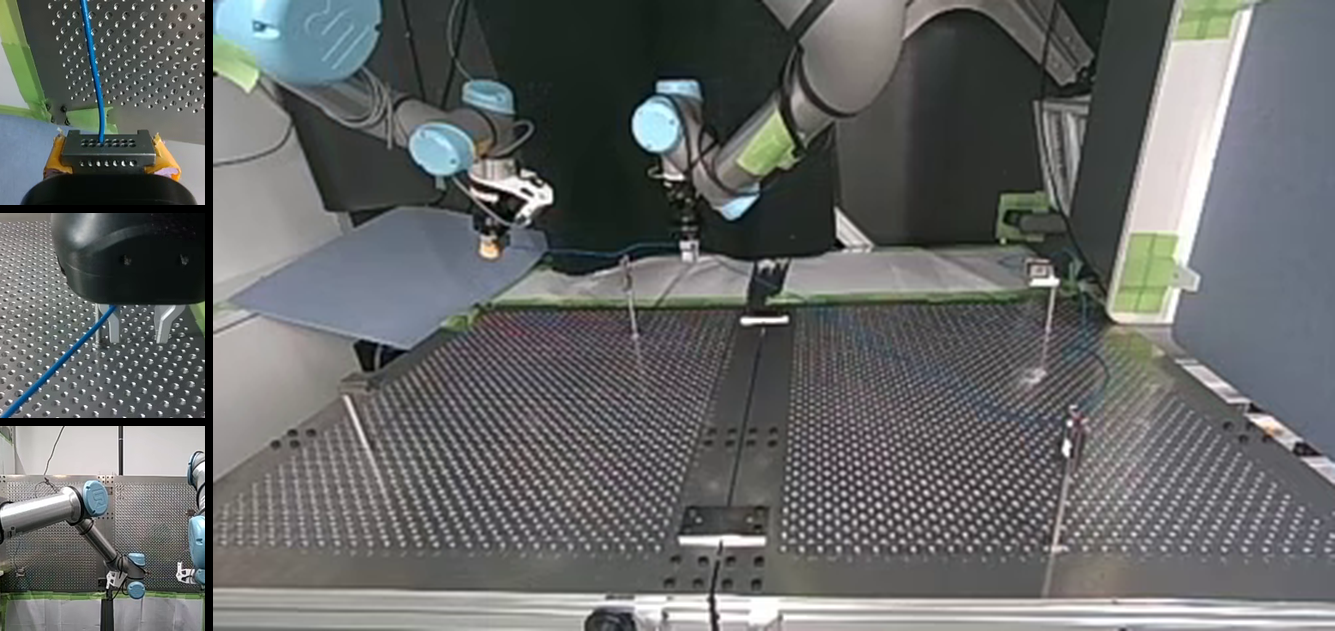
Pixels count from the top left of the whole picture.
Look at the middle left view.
**What's the camera depth reading for the post at pixel (98, 338)?**
About 34.6 centimeters

**Can you tell how far the spot at (169, 355) is from the camera?**
About 33.8 centimeters

**Which of the spot at (128, 351) and the spot at (50, 403) is at the front, depth-wise?**
The spot at (50, 403)

